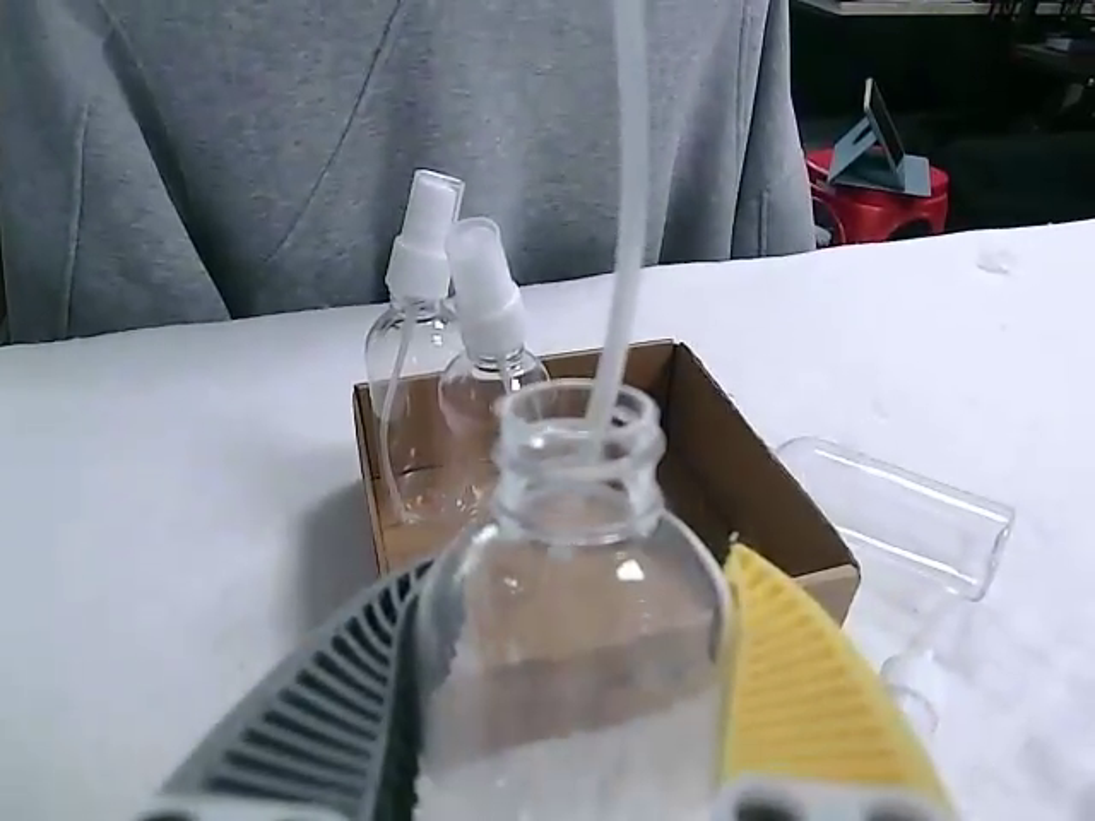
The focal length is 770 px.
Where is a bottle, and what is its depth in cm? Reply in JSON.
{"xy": [572, 623], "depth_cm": 12.1}
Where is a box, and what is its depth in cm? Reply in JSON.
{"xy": [724, 483], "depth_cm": 33.7}
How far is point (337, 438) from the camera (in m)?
0.38
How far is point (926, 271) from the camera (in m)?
0.55
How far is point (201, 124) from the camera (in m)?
0.43
